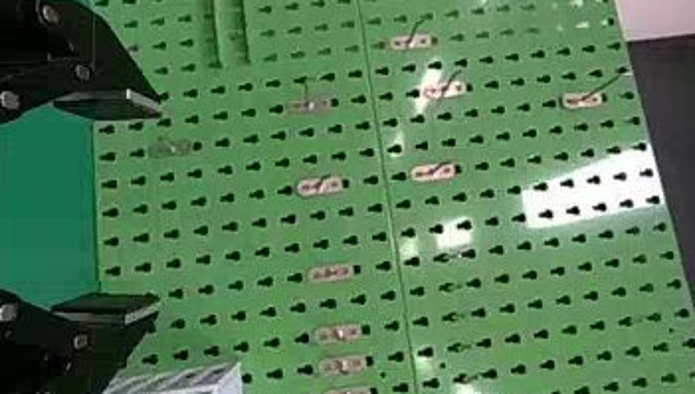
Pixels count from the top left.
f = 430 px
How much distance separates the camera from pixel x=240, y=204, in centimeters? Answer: 72.9 centimeters
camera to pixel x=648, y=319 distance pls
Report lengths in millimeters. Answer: 736 millimeters
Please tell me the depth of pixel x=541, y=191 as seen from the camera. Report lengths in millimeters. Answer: 771 millimeters
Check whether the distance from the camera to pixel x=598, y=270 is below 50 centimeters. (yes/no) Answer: no
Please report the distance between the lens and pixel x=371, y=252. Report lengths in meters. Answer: 0.725 meters
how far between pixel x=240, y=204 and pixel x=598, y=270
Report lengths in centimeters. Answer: 62.8 centimeters
